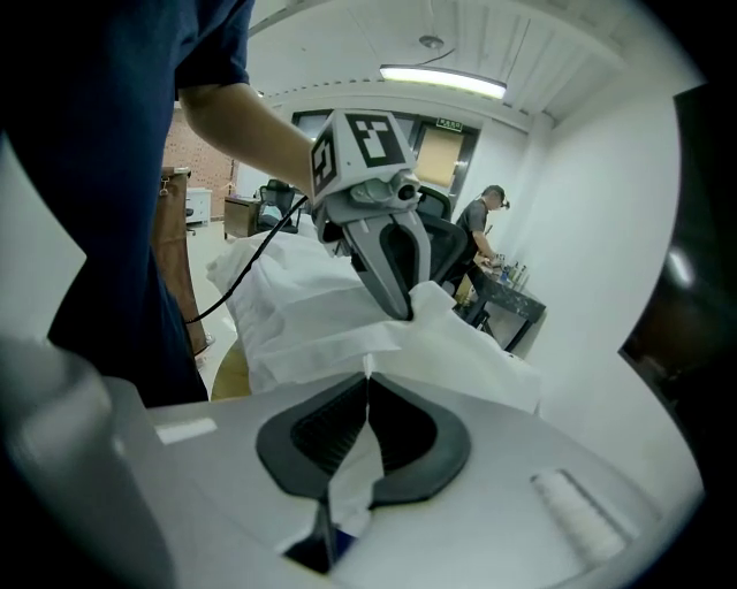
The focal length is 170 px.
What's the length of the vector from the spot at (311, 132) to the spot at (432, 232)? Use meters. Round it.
3.7 metres
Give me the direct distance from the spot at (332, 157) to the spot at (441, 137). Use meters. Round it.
3.1 metres
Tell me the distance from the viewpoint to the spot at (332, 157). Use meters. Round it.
0.1 metres
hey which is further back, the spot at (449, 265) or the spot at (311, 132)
The spot at (311, 132)
